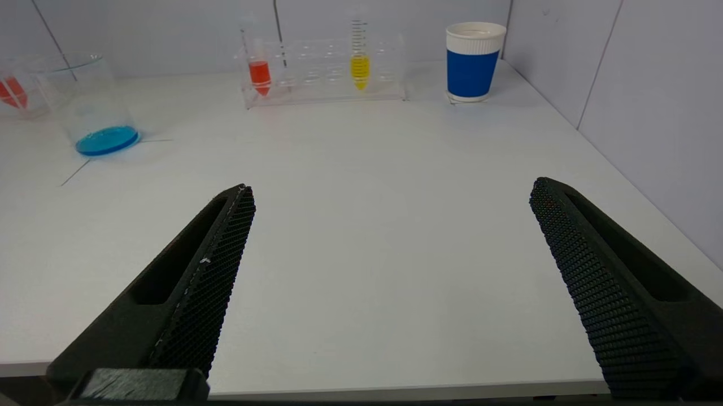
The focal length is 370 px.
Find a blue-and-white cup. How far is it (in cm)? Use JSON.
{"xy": [475, 38], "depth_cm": 45.6}
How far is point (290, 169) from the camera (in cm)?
40.7
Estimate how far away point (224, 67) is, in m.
0.676
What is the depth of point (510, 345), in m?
0.231
